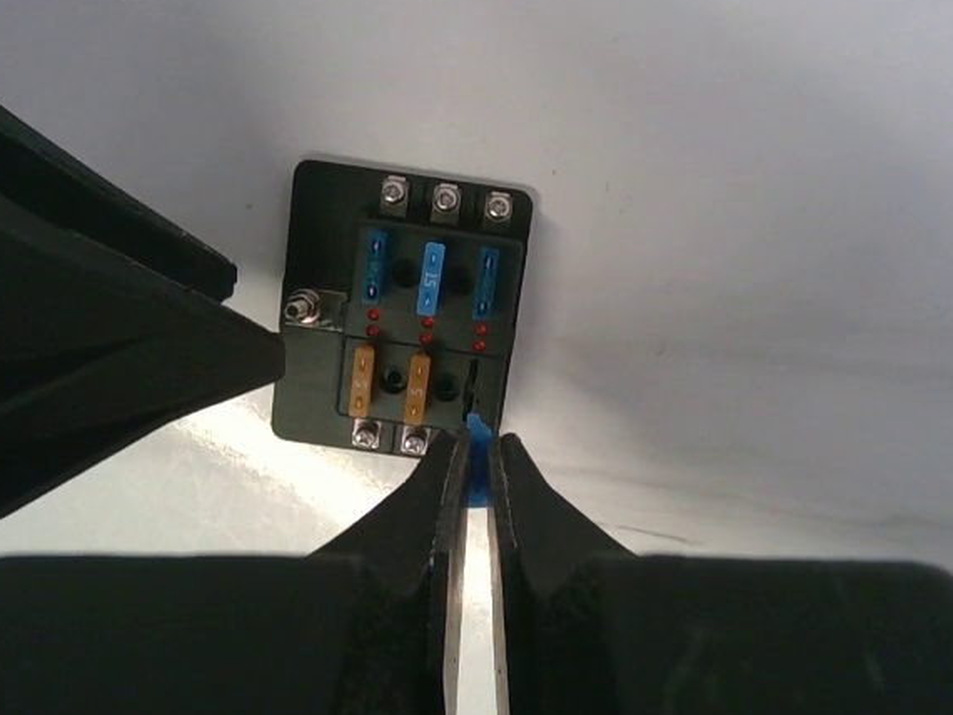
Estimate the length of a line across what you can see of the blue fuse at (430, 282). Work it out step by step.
Actual span ≈ 2.0 cm
Edge pixels: (426, 314), (436, 243)
Span in the image = √((436 - 426)² + (314 - 243)²) = 72 px
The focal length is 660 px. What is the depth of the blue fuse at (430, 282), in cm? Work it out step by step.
Distance from the camera = focal length · actual span / span in the image = 660 · 2.0 / 72 = 18.3 cm
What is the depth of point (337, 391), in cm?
20.6
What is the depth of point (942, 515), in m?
0.219
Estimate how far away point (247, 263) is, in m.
0.204
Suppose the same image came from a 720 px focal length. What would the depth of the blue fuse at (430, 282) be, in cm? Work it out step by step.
Distance from the camera = focal length · actual span / span in the image = 720 · 2.0 / 72 = 20.0 cm
